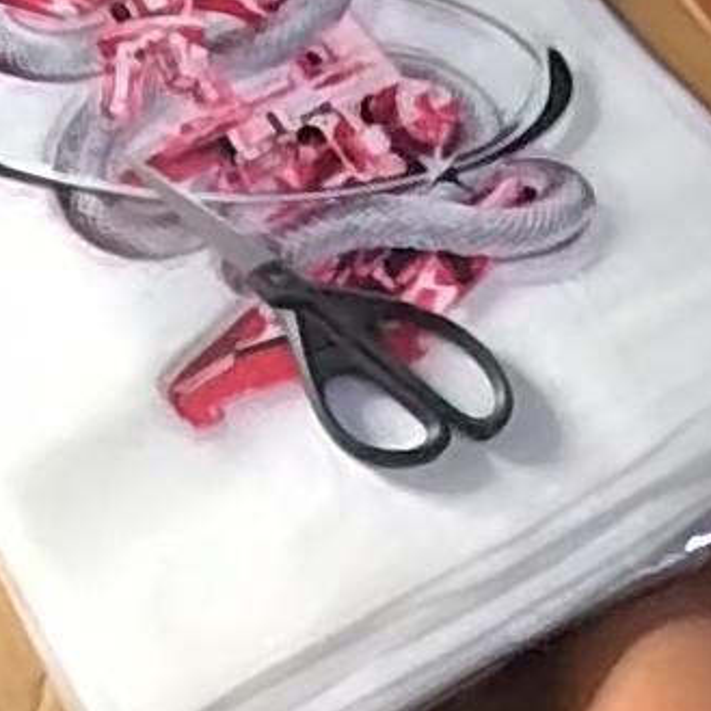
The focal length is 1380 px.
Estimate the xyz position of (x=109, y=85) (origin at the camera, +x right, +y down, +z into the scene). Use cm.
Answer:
(-10.9, -11.9, 61.0)

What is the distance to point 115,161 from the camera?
0.593 m

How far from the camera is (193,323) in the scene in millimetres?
556

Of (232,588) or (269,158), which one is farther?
(269,158)

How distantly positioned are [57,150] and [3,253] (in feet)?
0.178

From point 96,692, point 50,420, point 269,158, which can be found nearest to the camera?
point 96,692

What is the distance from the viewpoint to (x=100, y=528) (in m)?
0.514

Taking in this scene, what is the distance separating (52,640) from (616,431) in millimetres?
223

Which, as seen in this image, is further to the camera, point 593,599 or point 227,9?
point 227,9

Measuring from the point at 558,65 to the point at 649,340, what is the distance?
142 millimetres

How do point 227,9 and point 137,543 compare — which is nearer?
point 137,543

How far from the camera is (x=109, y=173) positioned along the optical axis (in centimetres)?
59.1

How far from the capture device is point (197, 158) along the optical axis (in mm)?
594

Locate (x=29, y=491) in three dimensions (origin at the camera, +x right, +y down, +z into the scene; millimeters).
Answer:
(-124, 52, 523)

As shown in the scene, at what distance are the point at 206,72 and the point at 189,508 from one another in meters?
0.207

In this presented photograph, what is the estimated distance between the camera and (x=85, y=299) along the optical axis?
563mm

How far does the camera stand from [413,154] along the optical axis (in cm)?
59.1

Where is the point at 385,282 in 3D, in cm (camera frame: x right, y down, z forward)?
(1.2, -3.0, 56.4)

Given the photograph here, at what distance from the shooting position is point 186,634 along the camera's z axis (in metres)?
0.494

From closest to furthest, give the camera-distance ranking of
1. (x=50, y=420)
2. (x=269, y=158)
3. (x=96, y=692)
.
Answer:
(x=96, y=692)
(x=50, y=420)
(x=269, y=158)

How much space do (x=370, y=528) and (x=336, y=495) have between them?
1.8 cm

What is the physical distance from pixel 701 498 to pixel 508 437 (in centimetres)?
7.4

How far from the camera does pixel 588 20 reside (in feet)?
2.037
